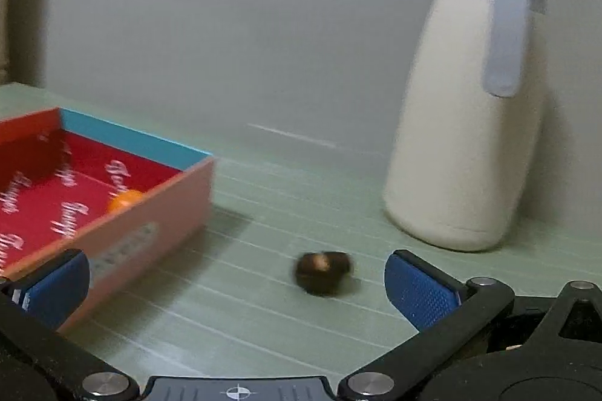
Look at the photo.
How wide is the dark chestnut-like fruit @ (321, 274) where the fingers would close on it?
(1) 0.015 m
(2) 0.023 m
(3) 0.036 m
3
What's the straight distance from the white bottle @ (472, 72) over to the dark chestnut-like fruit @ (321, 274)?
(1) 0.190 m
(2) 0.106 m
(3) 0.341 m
1
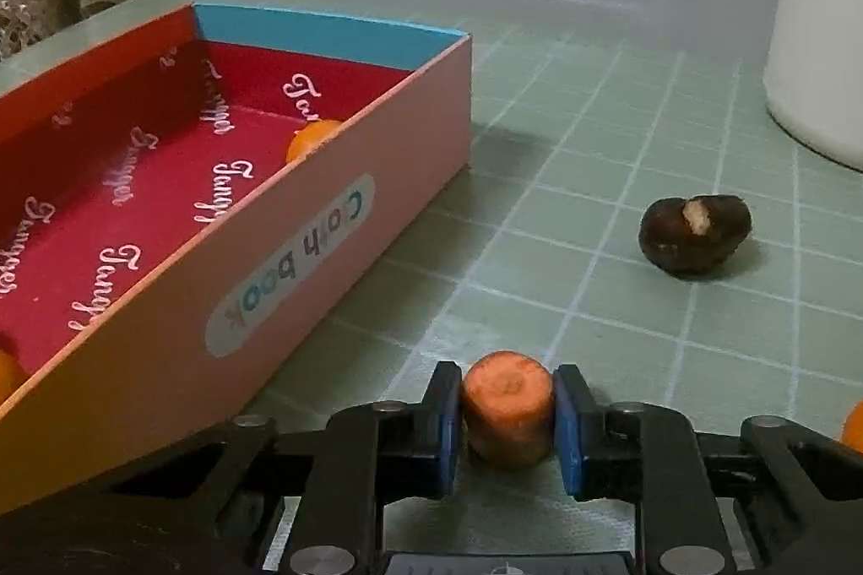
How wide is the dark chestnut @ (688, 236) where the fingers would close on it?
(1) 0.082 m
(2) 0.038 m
2
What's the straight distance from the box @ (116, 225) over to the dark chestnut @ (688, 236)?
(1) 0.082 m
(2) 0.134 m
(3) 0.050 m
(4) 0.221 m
4
